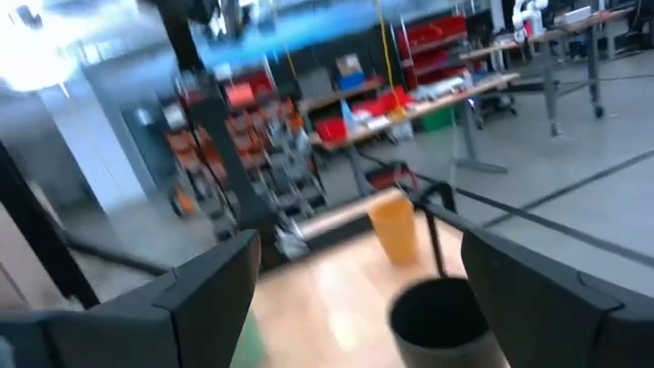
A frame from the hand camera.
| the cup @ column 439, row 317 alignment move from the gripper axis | Right: 3.0 inches; down: 5.1 inches |
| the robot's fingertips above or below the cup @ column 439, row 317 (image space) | Above |
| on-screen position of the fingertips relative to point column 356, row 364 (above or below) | Above |
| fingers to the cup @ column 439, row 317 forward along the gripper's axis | 4.3 inches |
